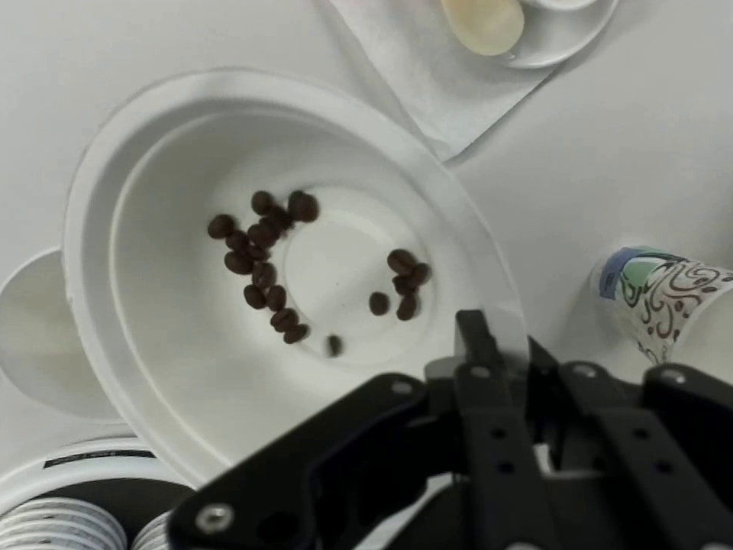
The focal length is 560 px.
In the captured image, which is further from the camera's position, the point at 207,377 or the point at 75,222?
the point at 207,377

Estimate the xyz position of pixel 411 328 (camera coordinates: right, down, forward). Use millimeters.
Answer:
(18, 21, 217)

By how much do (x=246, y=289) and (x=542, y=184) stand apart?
0.807 ft

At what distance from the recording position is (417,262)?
0.20 metres

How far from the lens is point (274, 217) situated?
21.2cm

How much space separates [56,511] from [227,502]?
338mm

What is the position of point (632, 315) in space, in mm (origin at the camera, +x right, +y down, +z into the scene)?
(182, 28, 375)

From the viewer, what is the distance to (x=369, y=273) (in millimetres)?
216

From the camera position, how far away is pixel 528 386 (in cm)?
13.1

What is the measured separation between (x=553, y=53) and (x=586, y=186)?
0.333ft

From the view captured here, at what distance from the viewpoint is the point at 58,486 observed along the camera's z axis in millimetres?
360

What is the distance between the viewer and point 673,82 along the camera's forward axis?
381mm

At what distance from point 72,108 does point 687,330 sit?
372 mm

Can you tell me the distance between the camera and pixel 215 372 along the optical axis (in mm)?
227

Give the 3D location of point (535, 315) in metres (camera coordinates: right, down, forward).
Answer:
(0.131, 0.032, 0.427)

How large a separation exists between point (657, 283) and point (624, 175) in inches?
3.44

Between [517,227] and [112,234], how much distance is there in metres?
0.28

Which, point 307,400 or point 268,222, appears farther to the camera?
point 307,400

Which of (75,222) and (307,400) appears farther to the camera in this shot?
(307,400)

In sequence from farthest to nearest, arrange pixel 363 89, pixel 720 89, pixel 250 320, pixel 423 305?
pixel 720 89, pixel 363 89, pixel 250 320, pixel 423 305

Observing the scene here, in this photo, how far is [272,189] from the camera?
203 mm

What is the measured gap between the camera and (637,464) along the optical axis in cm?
9.0

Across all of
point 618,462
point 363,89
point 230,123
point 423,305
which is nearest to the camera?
point 618,462
